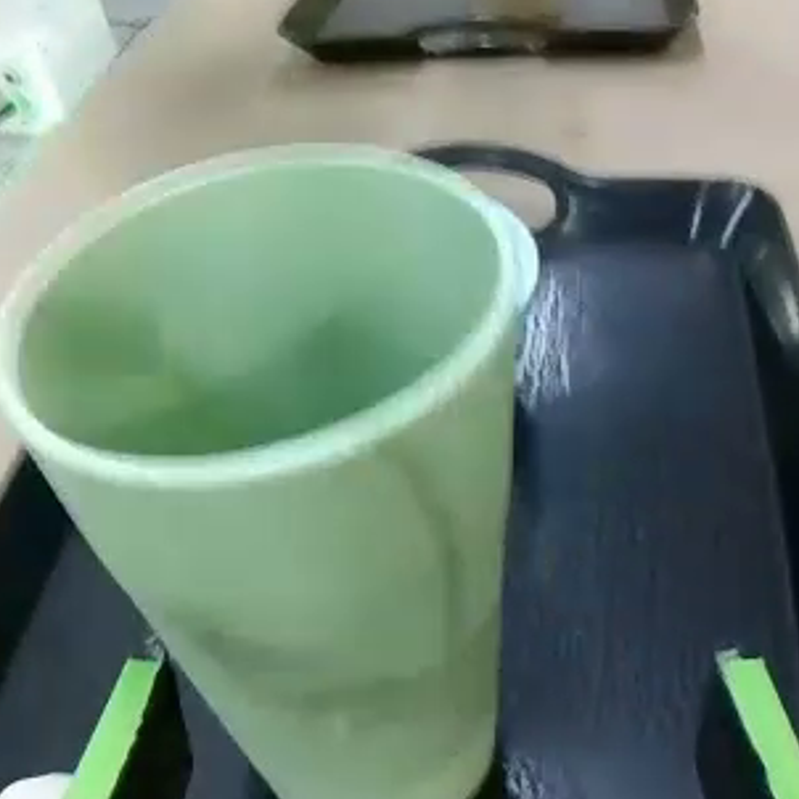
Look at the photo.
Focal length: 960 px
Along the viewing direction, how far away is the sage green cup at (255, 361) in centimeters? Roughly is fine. It's 20 centimeters away.
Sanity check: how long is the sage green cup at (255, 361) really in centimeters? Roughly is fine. Approximately 12 centimeters.
